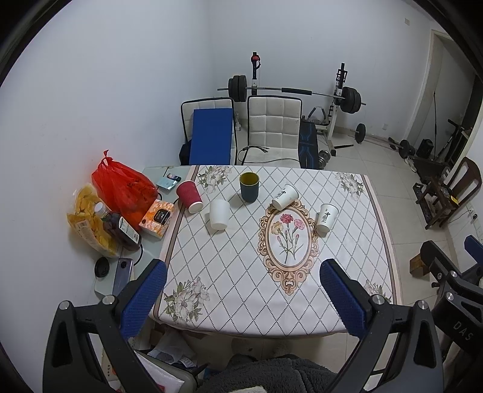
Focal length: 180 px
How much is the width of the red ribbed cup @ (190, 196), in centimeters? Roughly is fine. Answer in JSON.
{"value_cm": 8}

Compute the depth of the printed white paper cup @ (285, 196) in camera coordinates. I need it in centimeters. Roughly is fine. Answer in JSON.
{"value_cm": 67}

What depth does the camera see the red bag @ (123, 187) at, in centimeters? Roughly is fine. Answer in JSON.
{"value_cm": 59}

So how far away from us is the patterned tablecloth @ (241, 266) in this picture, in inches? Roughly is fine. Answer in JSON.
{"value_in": 22}

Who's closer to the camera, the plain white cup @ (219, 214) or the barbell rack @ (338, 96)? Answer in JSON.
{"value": "plain white cup"}

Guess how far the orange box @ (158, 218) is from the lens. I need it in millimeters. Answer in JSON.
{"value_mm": 634}

